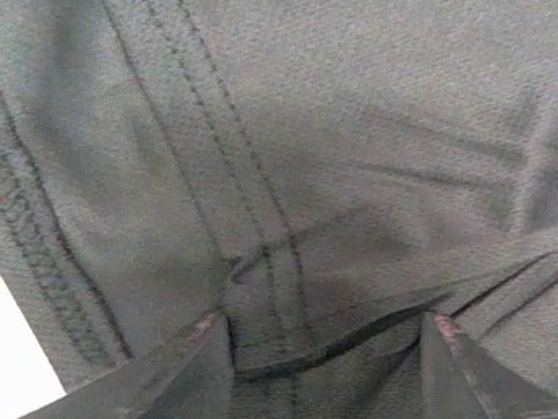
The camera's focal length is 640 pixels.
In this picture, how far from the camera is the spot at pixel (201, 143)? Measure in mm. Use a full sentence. The z-distance from the camera to the spot at pixel (201, 143) is 145 mm.
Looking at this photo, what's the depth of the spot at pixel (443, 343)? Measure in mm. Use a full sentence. The spot at pixel (443, 343) is at a depth of 114 mm.
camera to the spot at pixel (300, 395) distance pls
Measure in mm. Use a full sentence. The spot at pixel (300, 395) sits 154 mm from the camera.
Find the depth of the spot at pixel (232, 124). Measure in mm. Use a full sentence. The spot at pixel (232, 124) is at a depth of 143 mm.
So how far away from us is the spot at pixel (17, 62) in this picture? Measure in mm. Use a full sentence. The depth of the spot at pixel (17, 62) is 143 mm.
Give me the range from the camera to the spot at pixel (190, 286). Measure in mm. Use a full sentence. The camera's distance to the spot at pixel (190, 286) comes out to 151 mm.
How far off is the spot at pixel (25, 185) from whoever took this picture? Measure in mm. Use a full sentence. From the viewpoint of this photo, the spot at pixel (25, 185) is 148 mm away.
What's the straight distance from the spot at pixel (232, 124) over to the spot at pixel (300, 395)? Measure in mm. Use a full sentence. As the crow flies, the spot at pixel (232, 124) to the spot at pixel (300, 395) is 67 mm.
